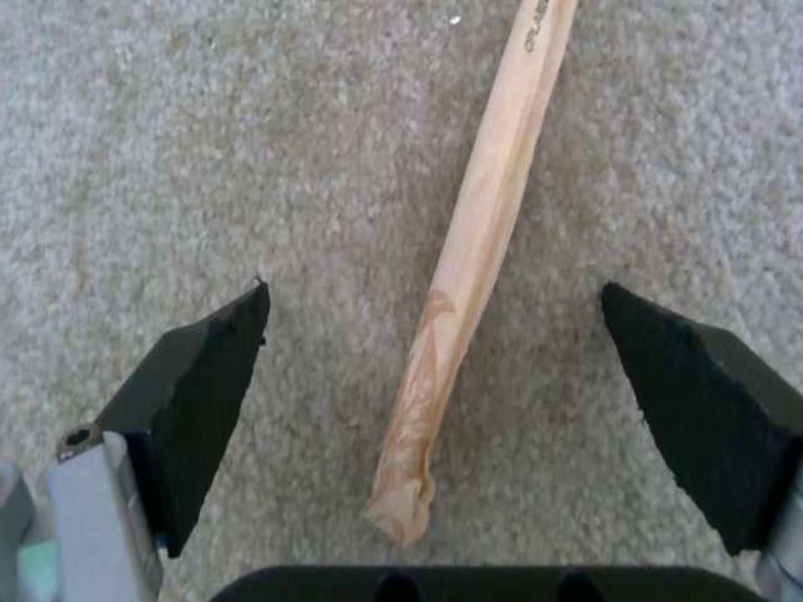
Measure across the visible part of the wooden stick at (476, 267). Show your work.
Actual size ≈ 1.6 cm
Opposite edges: (440, 257), (497, 274)
Size in pixels = √((497 - 440)² + (274 - 257)²) = 59 px
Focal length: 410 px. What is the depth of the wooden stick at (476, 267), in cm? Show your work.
Depth = focal length · actual size / size in pixels = 410 · 1.6 / 59 = 11.1 cm
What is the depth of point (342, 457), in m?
0.119
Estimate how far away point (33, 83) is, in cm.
14.9
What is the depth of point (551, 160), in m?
0.126
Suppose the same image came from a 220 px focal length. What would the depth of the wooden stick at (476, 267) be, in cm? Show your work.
Depth = focal length · actual size / size in pixels = 220 · 1.6 / 59 = 6.0 cm
